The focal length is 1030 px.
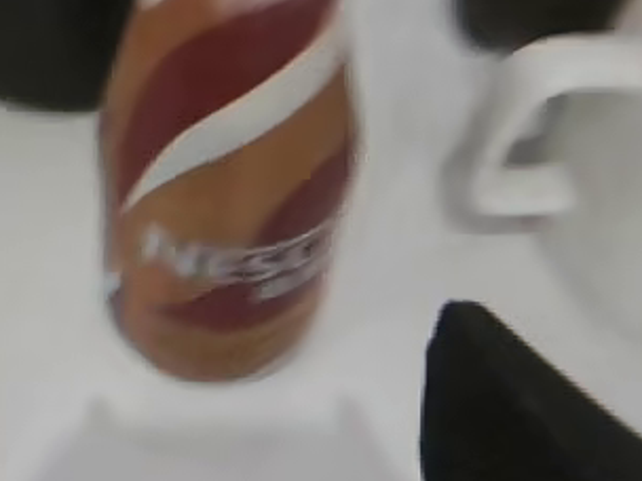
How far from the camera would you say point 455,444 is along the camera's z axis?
0.114 metres

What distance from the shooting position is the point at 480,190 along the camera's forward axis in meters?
0.264

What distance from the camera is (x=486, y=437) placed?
103 mm

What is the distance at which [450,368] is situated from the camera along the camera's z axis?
0.371 ft

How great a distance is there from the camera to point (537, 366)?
10.6cm

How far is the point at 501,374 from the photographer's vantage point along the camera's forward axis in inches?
4.05

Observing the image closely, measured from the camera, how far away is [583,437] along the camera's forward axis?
0.304 ft

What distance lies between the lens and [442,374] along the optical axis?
0.117 meters
